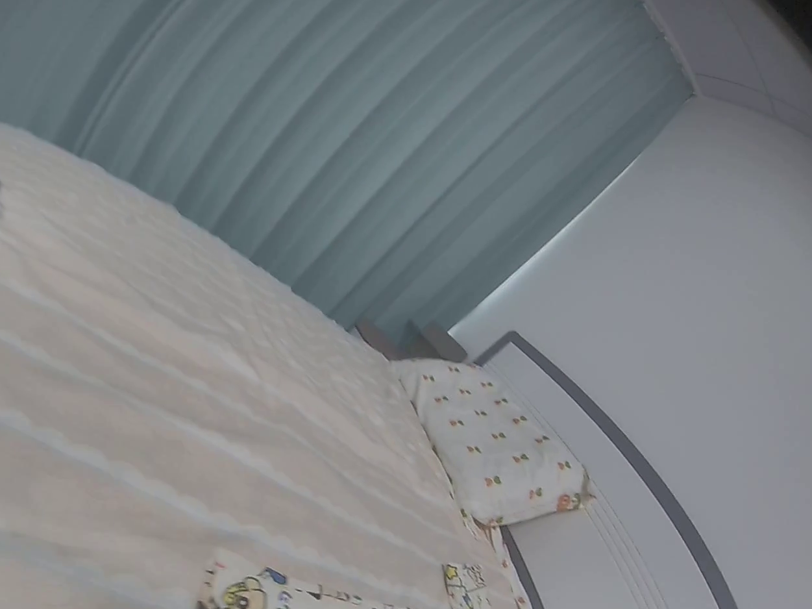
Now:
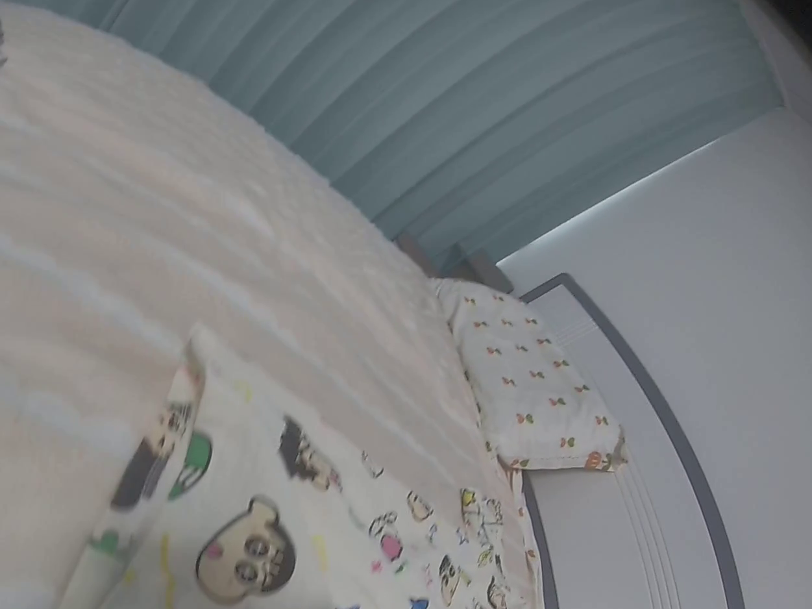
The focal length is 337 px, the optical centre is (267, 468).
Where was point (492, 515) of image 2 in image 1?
[474, 582]
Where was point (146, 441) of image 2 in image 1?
[202, 601]
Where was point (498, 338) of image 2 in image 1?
[458, 409]
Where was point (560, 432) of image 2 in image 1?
[527, 485]
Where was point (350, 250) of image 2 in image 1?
[318, 363]
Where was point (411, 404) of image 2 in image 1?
[388, 501]
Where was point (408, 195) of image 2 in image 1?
[361, 284]
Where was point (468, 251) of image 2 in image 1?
[421, 325]
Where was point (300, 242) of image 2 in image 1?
[278, 375]
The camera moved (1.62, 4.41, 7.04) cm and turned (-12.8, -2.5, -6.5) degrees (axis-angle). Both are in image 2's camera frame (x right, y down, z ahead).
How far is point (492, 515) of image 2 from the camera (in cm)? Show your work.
Match in image 1: (474, 582)
Lens distortion: too large to triangulate
Depth by eye ≈ 42.9 cm
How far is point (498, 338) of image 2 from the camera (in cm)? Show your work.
Match in image 1: (458, 409)
Lens distortion: too large to triangulate
Depth by eye ≈ 73.9 cm
